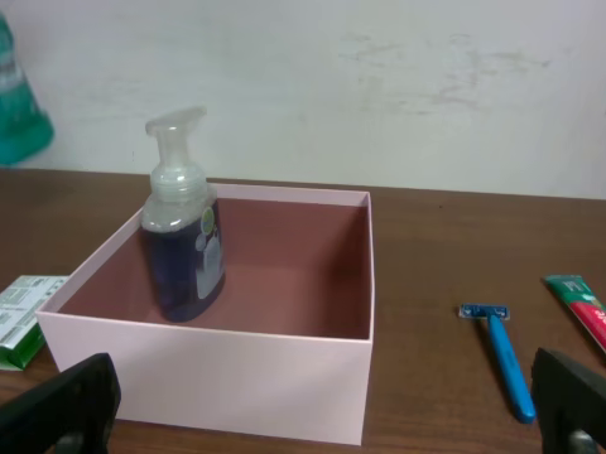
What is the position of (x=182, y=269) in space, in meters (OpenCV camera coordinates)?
(-0.097, 0.034, 0.334)

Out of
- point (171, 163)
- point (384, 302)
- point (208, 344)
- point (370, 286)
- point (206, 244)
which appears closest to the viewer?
point (208, 344)

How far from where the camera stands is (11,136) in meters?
0.407

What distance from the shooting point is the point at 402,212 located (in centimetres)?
54.9

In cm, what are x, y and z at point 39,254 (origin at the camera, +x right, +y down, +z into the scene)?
(-29.2, 3.0, 46.1)

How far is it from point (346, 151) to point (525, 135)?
0.252m

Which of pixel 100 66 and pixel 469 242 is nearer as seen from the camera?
pixel 469 242

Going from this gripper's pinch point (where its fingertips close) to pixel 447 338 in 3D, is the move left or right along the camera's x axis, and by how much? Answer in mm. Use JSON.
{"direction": "right", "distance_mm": 120}

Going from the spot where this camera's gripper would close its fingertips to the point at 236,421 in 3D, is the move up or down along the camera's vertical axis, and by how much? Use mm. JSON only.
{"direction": "down", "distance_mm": 89}

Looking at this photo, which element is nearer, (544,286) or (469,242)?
(544,286)

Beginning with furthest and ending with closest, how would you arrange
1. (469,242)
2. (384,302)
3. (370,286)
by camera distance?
1. (469,242)
2. (384,302)
3. (370,286)

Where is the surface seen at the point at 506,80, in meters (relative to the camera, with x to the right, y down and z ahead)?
(0.269, -0.194, 0.529)

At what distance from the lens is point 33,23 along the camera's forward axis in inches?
22.61

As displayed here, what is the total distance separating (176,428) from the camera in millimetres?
271

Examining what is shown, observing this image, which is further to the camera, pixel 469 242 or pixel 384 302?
pixel 469 242

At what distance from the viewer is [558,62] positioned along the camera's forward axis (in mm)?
511

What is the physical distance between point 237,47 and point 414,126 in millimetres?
267

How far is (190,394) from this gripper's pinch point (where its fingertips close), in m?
0.182

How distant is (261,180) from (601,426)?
1.967 feet

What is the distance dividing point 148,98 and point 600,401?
25.35 inches

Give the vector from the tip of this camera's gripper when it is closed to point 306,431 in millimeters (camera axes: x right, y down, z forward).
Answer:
(0, 94, 161)

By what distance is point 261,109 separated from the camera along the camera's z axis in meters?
0.592

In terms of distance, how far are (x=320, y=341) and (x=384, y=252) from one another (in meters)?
0.263

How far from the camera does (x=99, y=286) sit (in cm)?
28.9

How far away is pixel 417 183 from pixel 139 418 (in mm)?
486

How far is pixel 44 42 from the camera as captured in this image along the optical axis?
585mm

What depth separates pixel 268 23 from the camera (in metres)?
0.535
